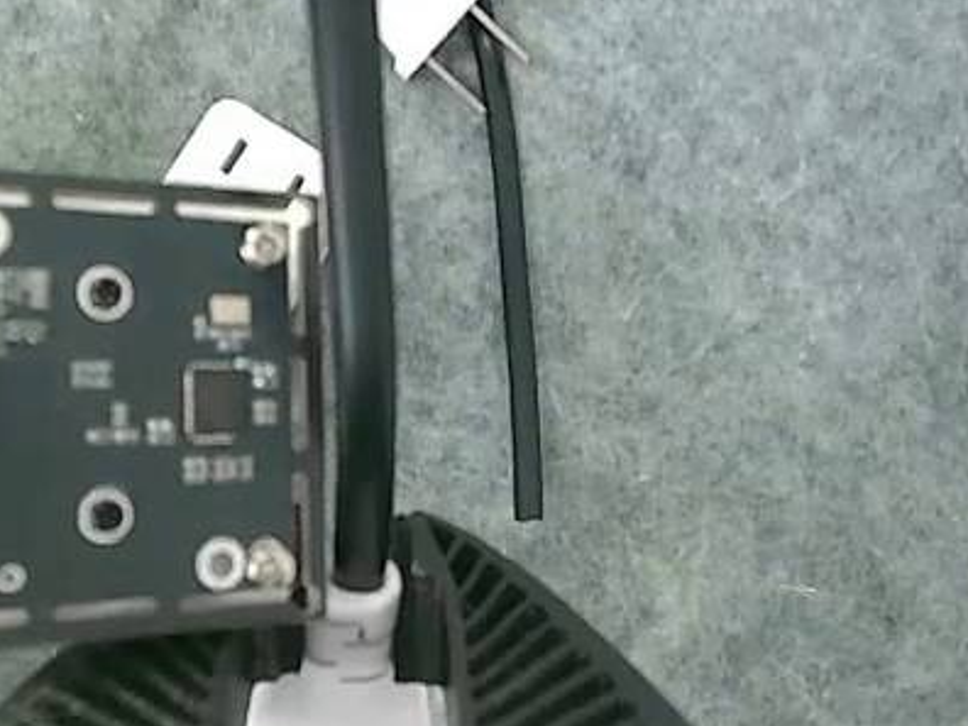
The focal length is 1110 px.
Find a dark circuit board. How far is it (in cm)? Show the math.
Pixel: (84, 463)
Edge pixels: (85, 640), (92, 180)
Span in pixels = √((92 − 85)² + (640 − 180)²) = 460 px
True span ≈ 4.1 cm
Distance from the camera = focal length × true span / span in pixels = 1110 × 4.1 / 460 = 9.9 cm
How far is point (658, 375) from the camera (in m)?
0.223
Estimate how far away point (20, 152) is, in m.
0.220
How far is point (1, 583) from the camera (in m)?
0.096
